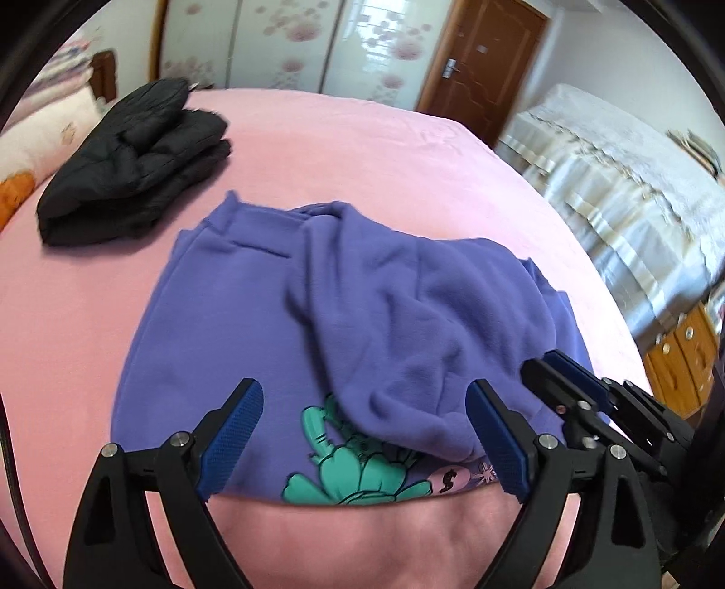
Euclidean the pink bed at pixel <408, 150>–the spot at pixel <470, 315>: 51.2 cm.
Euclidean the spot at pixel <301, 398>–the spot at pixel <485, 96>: 278.1 cm.
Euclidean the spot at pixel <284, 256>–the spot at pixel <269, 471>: 17.0 cm.
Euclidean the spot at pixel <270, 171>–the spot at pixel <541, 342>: 40.6 cm.
